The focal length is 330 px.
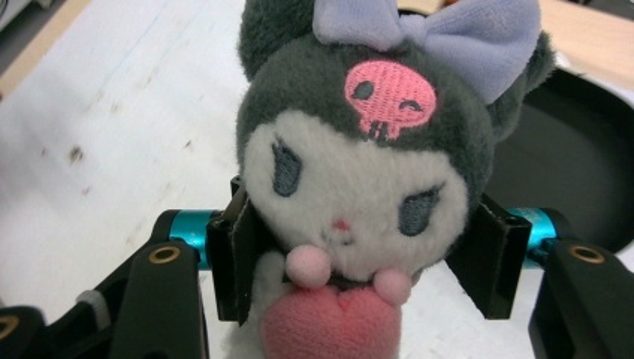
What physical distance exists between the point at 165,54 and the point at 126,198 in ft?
0.608

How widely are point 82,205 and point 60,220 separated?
0.032 m

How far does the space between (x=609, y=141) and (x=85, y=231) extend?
502 millimetres

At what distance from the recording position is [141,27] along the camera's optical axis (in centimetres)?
43.2

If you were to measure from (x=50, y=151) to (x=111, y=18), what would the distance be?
203 millimetres

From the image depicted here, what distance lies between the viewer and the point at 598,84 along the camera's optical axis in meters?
0.243

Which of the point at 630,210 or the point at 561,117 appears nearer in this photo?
the point at 630,210

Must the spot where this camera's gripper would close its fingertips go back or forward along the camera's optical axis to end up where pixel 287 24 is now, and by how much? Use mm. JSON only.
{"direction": "back", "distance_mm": 49}

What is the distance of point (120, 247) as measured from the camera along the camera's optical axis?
335 millimetres

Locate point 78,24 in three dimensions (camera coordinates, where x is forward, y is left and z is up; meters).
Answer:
(0.467, 0.345, 0.223)

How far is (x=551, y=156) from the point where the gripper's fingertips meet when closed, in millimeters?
241

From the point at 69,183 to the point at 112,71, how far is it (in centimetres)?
15.3

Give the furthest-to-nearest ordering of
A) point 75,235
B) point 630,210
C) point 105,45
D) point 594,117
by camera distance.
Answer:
1. point 105,45
2. point 75,235
3. point 594,117
4. point 630,210

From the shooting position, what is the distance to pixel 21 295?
0.348 metres

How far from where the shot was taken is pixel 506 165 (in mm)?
272

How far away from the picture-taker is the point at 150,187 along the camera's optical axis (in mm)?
349

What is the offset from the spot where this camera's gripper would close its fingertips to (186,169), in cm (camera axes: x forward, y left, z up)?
(23.2, 14.7, 1.6)

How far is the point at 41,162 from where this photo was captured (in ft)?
1.317

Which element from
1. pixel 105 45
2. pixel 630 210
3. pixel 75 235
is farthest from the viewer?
pixel 105 45

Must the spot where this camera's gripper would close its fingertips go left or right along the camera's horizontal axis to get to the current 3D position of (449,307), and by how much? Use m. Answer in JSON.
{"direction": "right", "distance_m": 0.095}

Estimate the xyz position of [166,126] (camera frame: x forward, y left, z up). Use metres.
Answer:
(0.369, 0.171, 0.060)

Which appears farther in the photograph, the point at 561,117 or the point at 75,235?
the point at 75,235

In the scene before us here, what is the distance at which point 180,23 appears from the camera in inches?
16.36

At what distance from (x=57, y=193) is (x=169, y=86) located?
0.182 m

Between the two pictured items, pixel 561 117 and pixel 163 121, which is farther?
pixel 163 121

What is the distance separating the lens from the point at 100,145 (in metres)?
0.385

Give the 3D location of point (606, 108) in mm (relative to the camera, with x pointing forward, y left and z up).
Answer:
(251, -226, 55)
